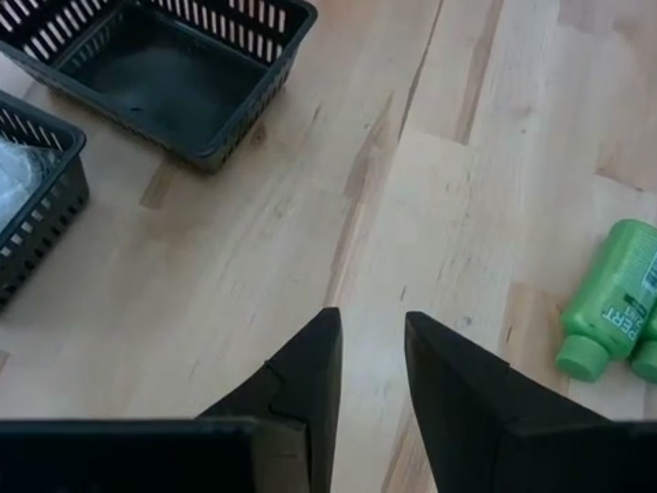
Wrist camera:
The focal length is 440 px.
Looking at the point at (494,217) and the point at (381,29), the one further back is the point at (381,29).
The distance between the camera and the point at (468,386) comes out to 6.8 centimeters.
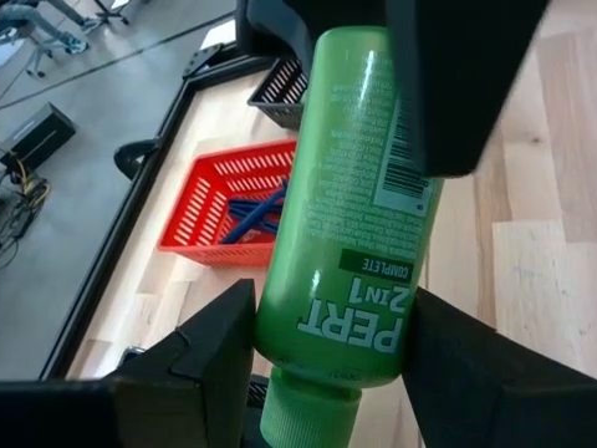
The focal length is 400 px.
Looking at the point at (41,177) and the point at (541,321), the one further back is the point at (41,177).
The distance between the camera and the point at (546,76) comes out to 34.8 centimeters.
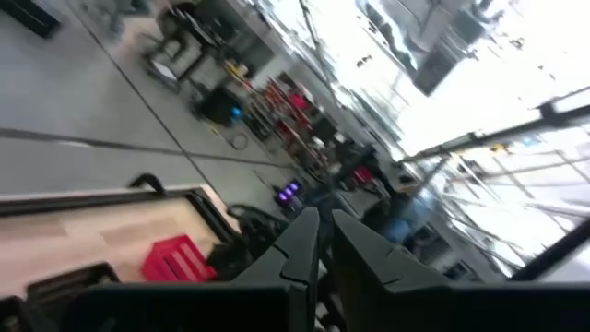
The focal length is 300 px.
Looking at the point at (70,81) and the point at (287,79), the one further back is the point at (287,79).
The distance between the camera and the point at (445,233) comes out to 331.7 centimeters.
